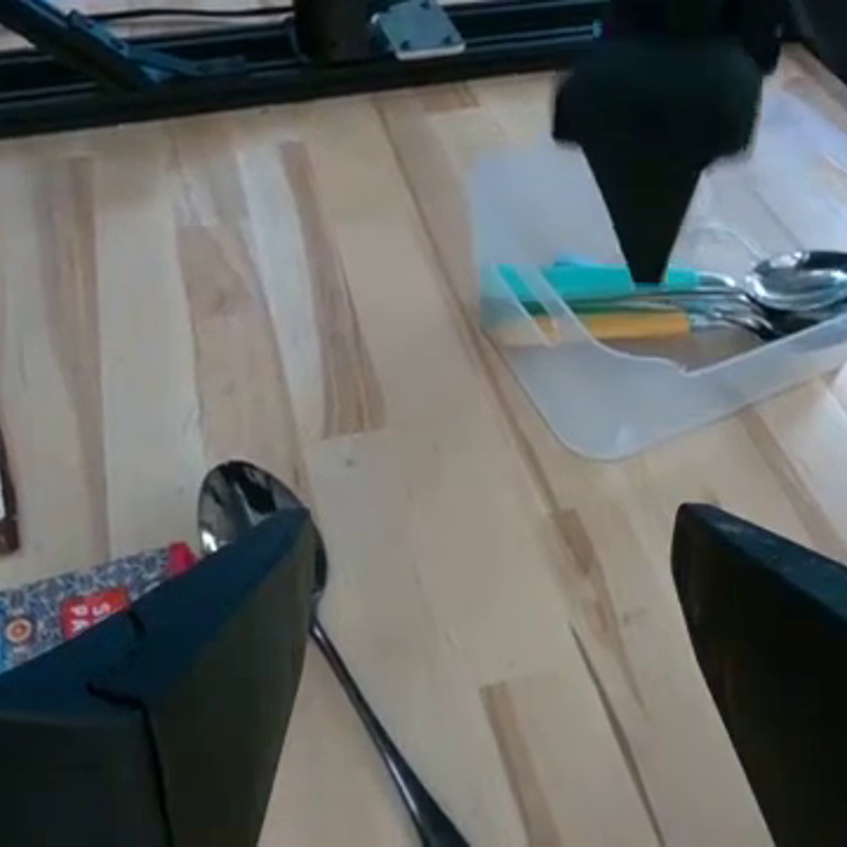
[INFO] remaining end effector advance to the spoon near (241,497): 17.8 cm
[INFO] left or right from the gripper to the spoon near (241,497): left
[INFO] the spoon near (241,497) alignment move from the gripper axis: left 8.9 cm; down 8.0 cm
